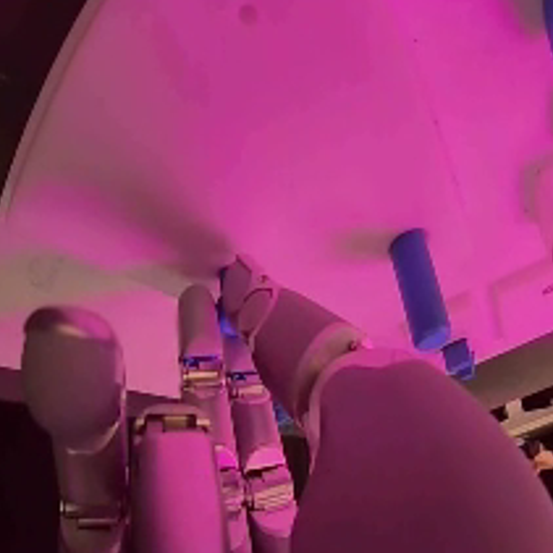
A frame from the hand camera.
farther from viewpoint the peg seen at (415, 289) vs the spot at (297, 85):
The peg seen at (415, 289).
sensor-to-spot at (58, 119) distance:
8.6 centimeters.
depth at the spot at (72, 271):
12.7 centimeters.
